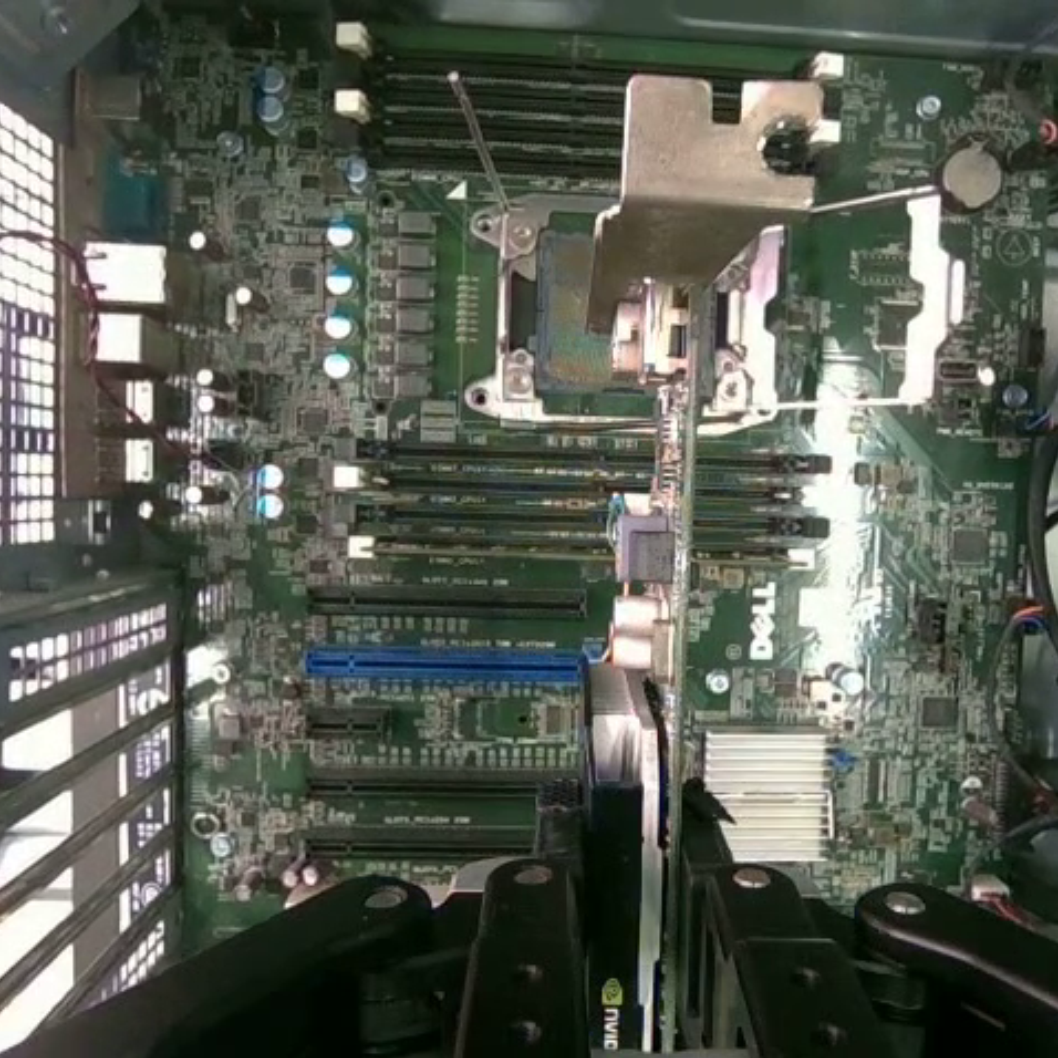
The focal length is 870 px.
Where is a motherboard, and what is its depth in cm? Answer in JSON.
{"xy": [428, 525], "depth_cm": 28.5}
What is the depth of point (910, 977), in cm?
9.5
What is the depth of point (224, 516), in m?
0.28
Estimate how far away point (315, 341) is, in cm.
28.2
